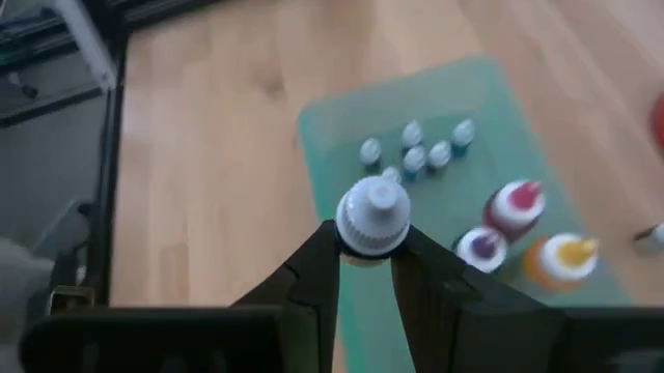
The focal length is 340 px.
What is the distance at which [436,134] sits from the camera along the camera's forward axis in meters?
0.36

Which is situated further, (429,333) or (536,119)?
(536,119)

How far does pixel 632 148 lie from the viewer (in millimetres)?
312

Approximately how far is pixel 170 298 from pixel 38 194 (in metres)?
0.26

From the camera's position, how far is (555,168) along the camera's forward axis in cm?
31.9

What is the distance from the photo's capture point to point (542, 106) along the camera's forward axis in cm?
34.7

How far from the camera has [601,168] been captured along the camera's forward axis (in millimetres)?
311

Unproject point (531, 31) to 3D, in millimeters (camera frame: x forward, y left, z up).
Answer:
(386, -231, 180)

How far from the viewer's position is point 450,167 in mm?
341

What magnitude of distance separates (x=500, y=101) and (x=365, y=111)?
0.482ft

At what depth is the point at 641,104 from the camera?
32.7 centimetres

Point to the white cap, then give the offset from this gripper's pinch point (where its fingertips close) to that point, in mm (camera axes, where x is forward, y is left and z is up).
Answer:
[372,217], offset (-35, 1, 12)

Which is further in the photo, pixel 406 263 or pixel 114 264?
pixel 114 264

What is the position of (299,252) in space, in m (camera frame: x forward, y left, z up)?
(0.081, 0.008, -0.016)

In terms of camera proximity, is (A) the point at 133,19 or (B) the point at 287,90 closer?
(B) the point at 287,90

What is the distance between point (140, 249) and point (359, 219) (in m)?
0.38

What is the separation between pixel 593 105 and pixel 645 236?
14.0cm

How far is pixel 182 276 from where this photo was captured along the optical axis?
35.2 centimetres
